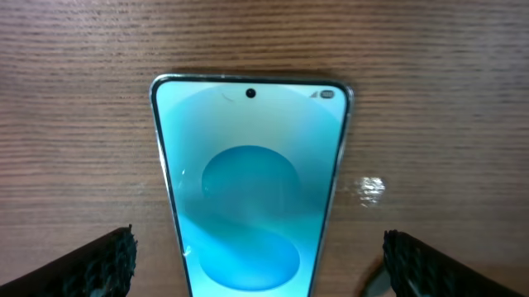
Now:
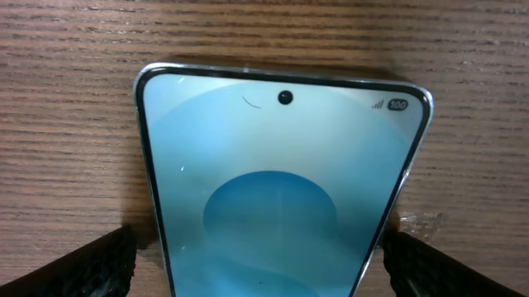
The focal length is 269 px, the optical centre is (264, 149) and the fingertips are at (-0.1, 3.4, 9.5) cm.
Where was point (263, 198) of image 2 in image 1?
[242, 166]
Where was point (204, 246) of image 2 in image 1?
[204, 208]
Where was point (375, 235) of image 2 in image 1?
[329, 192]
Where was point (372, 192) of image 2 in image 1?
[319, 158]
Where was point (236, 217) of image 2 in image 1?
[225, 182]
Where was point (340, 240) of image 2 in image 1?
[303, 196]
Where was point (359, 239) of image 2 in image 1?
[318, 195]
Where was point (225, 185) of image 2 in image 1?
[214, 158]
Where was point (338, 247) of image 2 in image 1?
[303, 203]
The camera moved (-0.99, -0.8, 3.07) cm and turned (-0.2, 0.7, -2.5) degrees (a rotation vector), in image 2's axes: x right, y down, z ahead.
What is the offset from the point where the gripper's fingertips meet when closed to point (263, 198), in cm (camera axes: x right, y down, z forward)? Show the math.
In image 1: (242, 166)
Lens distortion: small
Corrected for the turn = (242, 166) rotated by (0.2, -0.7, 2.5) degrees = (238, 164)
Disparity in y = 164 − 198 = -34 px
Pixels from centre = 164 − 149 = 15 px
Depth = (focal length × move down − pixels from centre × move ahead) / disparity = (269 × (-0.8) − 15 × 3.07) / (-34) = (-215.2 − 46.05) / (-34) = -261.25 / (-34) = 7.7 cm
Right of the camera = (x − centre x) × depth / focal length = (263 − 264) × 7.7 / 269 = 0.0 cm
Down from the camera = (y − centre y) × depth / focal length = (198 − 149) × 7.7 / 269 = 1.4 cm
From the fingertips = (right, down, depth) − fingertips = (0.0, 1.4, 7.7) − (-0.1, 3.4, 9.5) = (0.1, -2.0, -1.8) cm
Between the fingers? no
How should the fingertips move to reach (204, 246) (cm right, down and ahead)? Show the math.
In image 1: (204, 208)
Lens distortion: small
Corrected for the turn = (204, 208) rotated by (0.2, -0.7, 2.5) degrees = (198, 204)
Disparity in y = 204 − 246 = -42 px
Pixels from centre = 204 − 149 = 55 px
Depth = (focal length × move down − pixels from centre × move ahead) / disparity = (269 × (-0.8) − 55 × 3.07) / (-42) = (-215.2 − 168.85) / (-42) = -384.05 / (-42) = 9.1 cm
Right of the camera = (x − centre x) × depth / focal length = (204 − 264) × 9.1 / 269 = -2.0 cm
Down from the camera = (y − centre y) × depth / focal length = (246 − 149) × 9.1 / 269 = 3.3 cm
From the fingertips = (right, down, depth) − fingertips = (-2.0, 3.3, 9.1) − (-0.1, 3.4, 9.5) = (-1.9, -0.1, -0.4) cm
Between the fingers? yes
